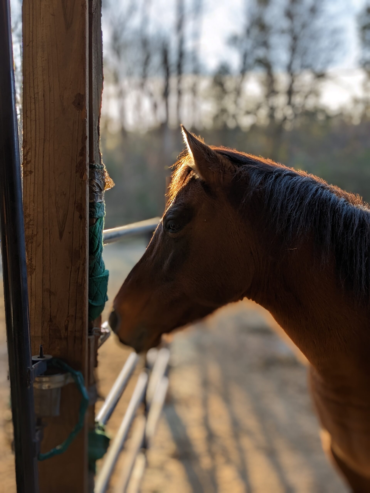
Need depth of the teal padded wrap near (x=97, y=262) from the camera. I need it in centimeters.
about 119.7cm
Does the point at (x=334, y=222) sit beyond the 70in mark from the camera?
no
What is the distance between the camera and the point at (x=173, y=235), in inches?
about 52.4in
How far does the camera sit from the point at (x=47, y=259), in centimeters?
about 113.0cm
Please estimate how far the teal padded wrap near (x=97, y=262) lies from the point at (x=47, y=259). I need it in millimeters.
about 124mm
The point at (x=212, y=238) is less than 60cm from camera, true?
no
